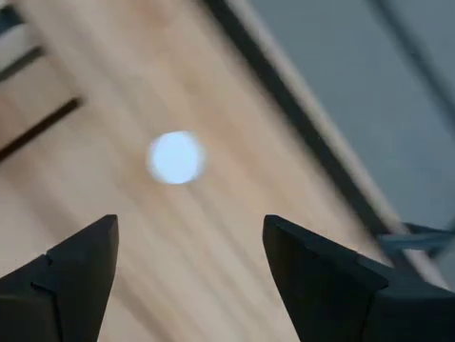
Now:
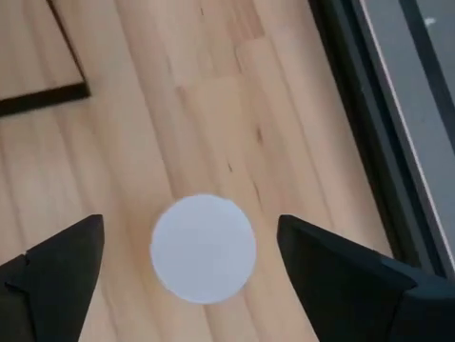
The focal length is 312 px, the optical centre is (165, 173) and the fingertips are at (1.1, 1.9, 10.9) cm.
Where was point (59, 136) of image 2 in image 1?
[75, 134]
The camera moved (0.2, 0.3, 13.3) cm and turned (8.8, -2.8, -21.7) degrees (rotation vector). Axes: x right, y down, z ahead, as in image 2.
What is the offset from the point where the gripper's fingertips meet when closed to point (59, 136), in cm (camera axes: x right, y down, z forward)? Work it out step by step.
In image 1: (75, 134)
Lens distortion: small
Corrected for the turn = (75, 134) rotated by (-8.8, 2.8, 21.7) degrees = (103, 154)
Shift in x = 103 − 59 = 44 px
Pixels from centre = 103 − 165 = -62 px
Depth = (focal length × move right − pixels from centre × move ahead) / shift = (312 × 0.2 − (-62) × 13.3) / 44 = (62.4 − (-824.6)) / 44 = 887 / 44 = 20.2 cm
Right of the camera = (x − centre x) × depth / focal length = (59 − 165) × 20.2 / 312 = -6.9 cm
Down from the camera = (y − centre y) × depth / focal length = (136 − 173) × 20.2 / 312 = -2.4 cm
Offset = (right, down, depth) − fingertips = (-6.9, -2.4, 20.2) − (1.1, 1.9, 10.9) = (-8.0, -4.3, 9.3) cm
Would closing now pinch that exact spot? no
